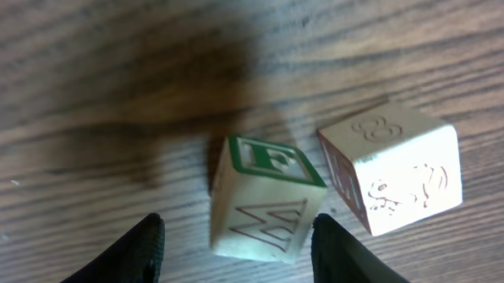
Should the gripper go up or down in the onboard camera view so it's aimed squarely at the leaf-marked block located at (268, 193)? Direction: up.
In the left-right direction, how far is the leaf-marked block located at (268, 193) from the fingers? Just about 1.1cm to the right.
